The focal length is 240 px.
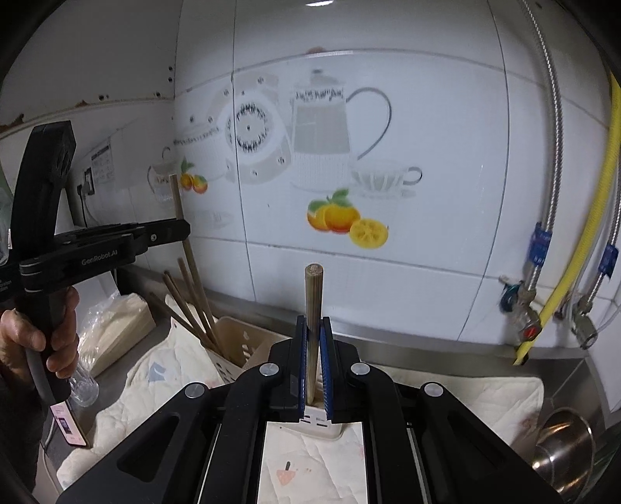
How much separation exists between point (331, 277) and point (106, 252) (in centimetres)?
26.6

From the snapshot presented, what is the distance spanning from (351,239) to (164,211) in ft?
1.15

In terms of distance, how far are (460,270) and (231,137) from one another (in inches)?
13.33

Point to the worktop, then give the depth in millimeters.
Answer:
(446,349), 283 millimeters

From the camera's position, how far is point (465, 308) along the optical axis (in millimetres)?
267

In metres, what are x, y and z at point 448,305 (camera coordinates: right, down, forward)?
(0.184, 0.056, 0.276)

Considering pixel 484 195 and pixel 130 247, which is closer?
pixel 130 247

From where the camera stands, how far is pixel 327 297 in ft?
1.12

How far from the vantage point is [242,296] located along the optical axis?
40.6cm

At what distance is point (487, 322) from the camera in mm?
261

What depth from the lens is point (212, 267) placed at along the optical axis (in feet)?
1.32

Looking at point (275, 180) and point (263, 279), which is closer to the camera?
point (275, 180)

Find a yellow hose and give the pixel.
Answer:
[594,217]

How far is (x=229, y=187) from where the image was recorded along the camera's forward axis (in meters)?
0.31

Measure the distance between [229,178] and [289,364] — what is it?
291 mm

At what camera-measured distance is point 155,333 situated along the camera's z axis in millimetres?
473

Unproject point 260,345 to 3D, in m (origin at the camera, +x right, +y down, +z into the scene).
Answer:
(-0.066, 0.110, 0.306)

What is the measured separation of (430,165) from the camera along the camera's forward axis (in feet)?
0.70

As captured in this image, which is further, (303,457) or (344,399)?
(303,457)

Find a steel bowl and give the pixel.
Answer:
(563, 442)
